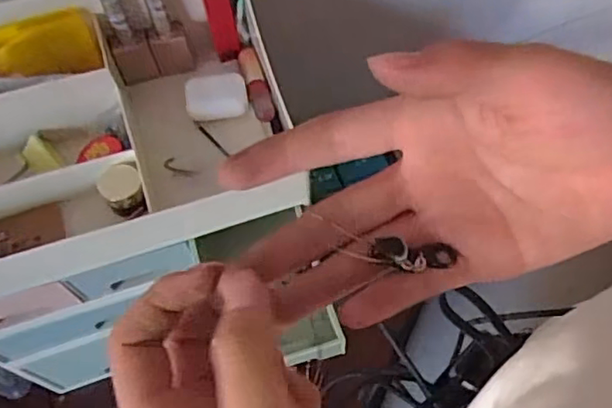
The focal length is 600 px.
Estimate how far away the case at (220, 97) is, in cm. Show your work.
Edge pixels: (185, 97), (247, 97)
Actual span ≈ 5.5 cm
Span in the image = 247 - 185 = 62 px
Depth = focal length × actual span / span in the image = 600 × 5.5 / 62 = 53.2 cm
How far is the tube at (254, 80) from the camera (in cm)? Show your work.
Edge pixels: (244, 48), (268, 122)
Actual span ≈ 7.1 cm
Span in the image = √((268 - 244)² + (122 - 48)²) = 78 px
Depth = focal length × actual span / span in the image = 600 × 7.1 / 78 = 54.6 cm
